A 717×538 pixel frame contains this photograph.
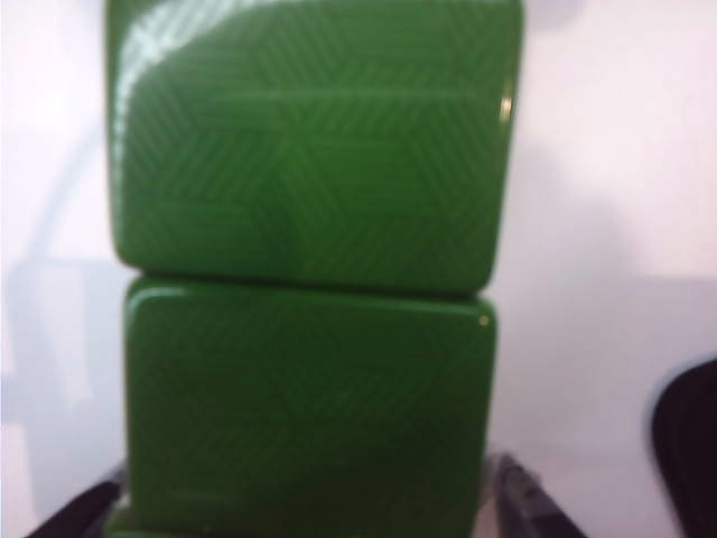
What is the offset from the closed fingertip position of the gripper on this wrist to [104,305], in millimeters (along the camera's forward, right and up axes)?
(11, -45, 31)

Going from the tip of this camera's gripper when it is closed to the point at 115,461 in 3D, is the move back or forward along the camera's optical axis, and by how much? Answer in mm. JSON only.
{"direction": "forward", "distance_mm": 18}

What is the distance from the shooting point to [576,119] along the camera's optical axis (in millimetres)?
95

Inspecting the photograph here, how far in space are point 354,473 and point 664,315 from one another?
0.074 meters

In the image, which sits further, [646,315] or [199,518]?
[646,315]

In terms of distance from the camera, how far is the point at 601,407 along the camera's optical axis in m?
0.106

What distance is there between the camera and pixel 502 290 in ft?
0.334

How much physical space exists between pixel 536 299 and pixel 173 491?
7.3 cm

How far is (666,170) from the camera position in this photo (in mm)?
96

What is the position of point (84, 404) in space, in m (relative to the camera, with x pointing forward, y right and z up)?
(0.110, -0.061, -0.029)

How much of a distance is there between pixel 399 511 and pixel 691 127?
0.085 metres

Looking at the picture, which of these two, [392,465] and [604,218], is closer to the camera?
[392,465]

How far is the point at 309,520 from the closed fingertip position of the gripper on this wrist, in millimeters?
33

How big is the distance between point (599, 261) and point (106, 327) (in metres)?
0.101

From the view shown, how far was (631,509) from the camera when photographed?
4.34 inches

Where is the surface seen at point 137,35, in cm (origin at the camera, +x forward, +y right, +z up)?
(5.2, -2.4, 2.4)

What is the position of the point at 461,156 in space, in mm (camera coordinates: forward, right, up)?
(53, 10, 12)

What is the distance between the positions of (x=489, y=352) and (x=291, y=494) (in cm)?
2.9

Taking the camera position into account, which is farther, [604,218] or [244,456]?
[604,218]

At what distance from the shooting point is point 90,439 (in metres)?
0.112

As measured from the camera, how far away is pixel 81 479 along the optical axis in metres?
0.114

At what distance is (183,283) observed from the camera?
0.058 m

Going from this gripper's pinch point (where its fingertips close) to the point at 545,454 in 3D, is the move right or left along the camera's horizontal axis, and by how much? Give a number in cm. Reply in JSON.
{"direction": "right", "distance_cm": 4.7}

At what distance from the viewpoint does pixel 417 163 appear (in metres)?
0.053

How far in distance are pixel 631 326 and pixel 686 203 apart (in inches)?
1.01
